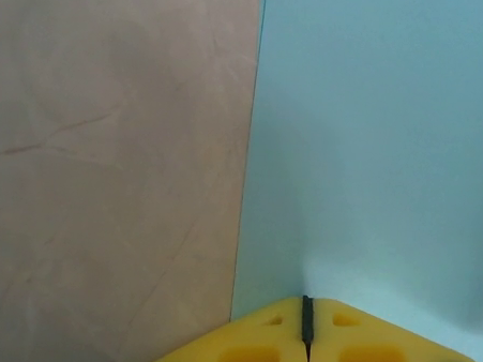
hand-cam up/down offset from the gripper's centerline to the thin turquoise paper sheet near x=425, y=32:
up 5.9 centimeters
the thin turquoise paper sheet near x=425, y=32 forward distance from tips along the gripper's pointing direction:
1.7 centimeters
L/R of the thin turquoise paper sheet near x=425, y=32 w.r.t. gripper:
right
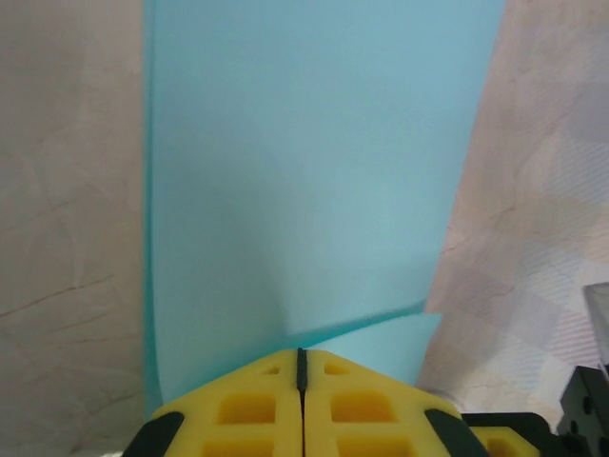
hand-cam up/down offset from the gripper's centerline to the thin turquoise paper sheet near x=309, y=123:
up 5.8 centimeters
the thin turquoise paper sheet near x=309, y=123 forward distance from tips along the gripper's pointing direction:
1.4 centimeters
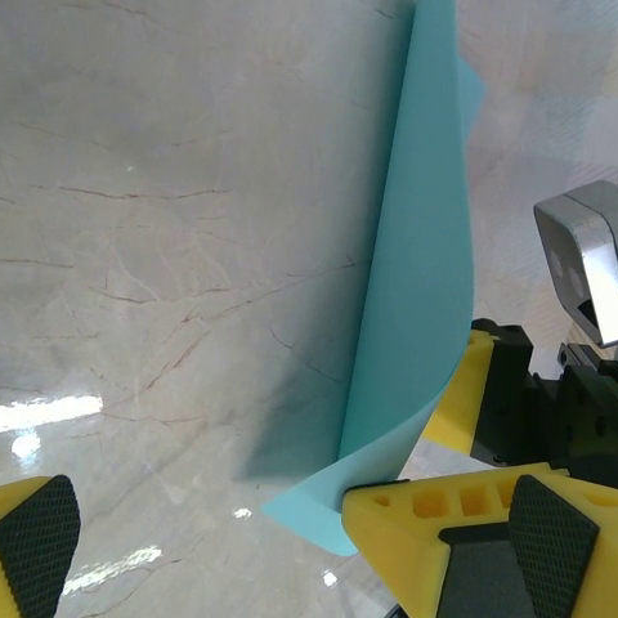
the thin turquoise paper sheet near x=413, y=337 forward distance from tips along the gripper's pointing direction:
7.2 centimeters
